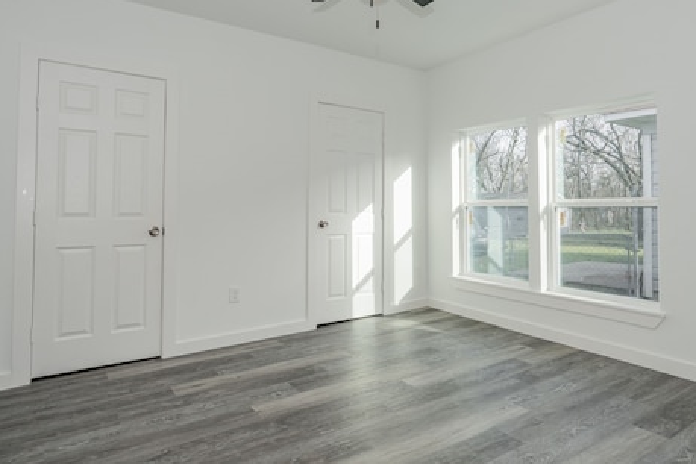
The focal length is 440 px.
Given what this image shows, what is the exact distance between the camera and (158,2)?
323 centimetres

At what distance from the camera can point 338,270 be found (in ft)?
14.3

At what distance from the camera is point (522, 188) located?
4102 mm

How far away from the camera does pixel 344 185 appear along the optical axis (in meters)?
4.37

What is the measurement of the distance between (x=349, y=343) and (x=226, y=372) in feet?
3.41

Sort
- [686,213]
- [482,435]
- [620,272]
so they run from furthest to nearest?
[620,272] > [686,213] > [482,435]

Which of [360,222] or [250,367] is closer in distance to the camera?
[250,367]

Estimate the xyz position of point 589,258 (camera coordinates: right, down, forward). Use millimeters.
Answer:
(2011, 211, 3633)

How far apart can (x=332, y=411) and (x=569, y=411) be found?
4.35 feet

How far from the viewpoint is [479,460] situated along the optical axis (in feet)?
6.83

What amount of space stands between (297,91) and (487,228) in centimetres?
233

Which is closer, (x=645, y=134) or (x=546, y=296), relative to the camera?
(x=645, y=134)

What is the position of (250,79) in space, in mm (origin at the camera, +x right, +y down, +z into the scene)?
(-842, -1336, 3766)

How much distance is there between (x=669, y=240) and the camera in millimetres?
2971

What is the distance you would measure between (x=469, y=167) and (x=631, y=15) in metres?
2.01

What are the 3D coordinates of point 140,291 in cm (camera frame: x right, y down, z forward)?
(-155, 43, 341)

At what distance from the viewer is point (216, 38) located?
3.58m

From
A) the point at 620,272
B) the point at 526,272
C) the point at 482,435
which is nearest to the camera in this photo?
the point at 482,435

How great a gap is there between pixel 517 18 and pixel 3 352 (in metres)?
4.40

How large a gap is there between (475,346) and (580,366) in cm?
77

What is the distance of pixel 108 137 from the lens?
322 cm

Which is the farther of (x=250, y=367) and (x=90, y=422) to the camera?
(x=250, y=367)

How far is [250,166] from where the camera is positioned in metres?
3.81
